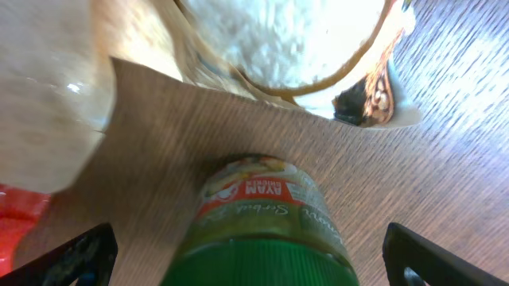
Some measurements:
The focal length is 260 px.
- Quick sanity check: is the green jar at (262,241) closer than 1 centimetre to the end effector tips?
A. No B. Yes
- A
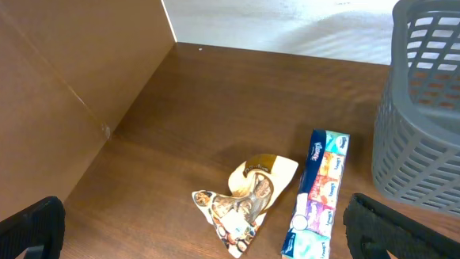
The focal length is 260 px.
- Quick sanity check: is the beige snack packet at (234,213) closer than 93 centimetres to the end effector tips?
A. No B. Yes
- B
